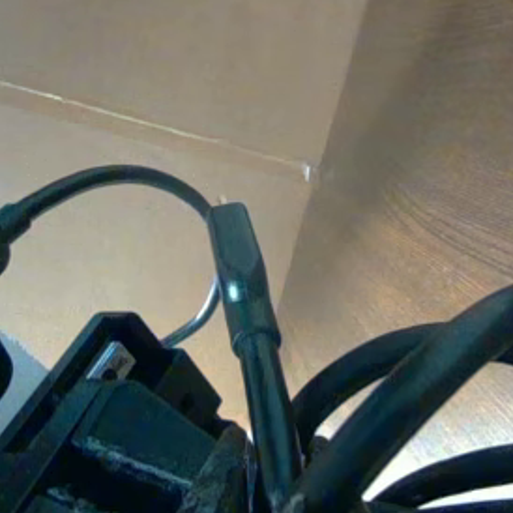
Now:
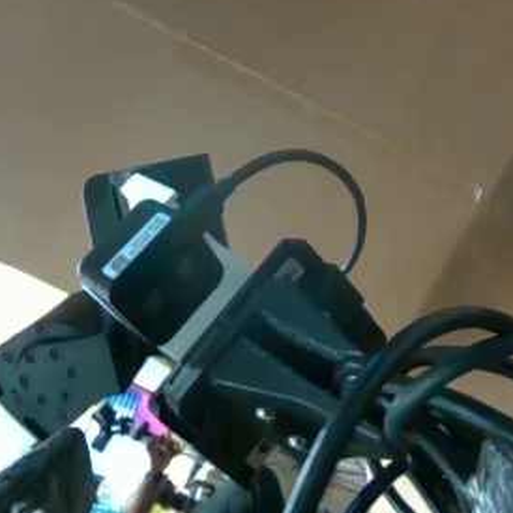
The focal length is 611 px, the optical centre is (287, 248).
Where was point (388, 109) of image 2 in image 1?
[197, 105]
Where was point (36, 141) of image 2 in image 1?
out of view
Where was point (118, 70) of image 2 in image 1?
out of view
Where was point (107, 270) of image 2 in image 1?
moved
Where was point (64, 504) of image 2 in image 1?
on the gripper
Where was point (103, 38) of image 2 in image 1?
out of view
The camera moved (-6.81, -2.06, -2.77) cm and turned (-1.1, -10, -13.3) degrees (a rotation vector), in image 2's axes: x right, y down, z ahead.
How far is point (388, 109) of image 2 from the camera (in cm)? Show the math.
In image 1: (197, 105)
Lens distortion: small
Corrected for the turn = (197, 105) rotated by (1.1, 10, 13.3) degrees = (340, 89)
Shift in x = 340 − 388 = -48 px
Pixels from centre = 340 − 287 = 53 px
Depth = (focal length × move right − pixels from centre × move ahead) / shift = (611 × (-6.81) − 53 × (-2.77)) / (-48) = (-4160.91 − (-146.81)) / (-48) = -4014.1 / (-48) = 83.6 cm
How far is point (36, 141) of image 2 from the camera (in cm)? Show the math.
In image 1: out of view, so can't triangulate
Depth by eye ≈ 84.0 cm
